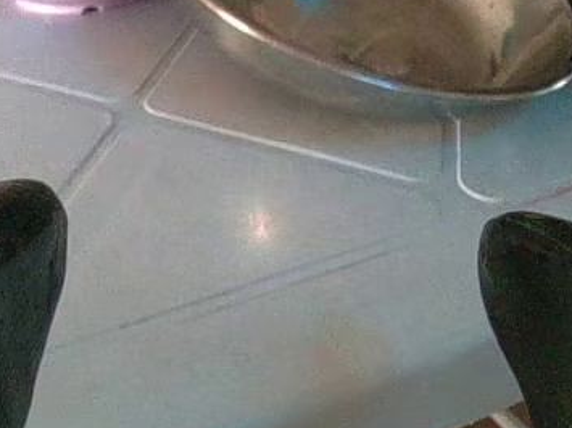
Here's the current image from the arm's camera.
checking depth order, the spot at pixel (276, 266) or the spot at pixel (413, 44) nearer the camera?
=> the spot at pixel (276, 266)
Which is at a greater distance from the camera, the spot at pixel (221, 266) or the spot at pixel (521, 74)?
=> the spot at pixel (521, 74)
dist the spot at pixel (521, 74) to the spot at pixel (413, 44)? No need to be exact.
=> 2 inches
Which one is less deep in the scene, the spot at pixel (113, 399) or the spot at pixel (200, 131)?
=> the spot at pixel (113, 399)
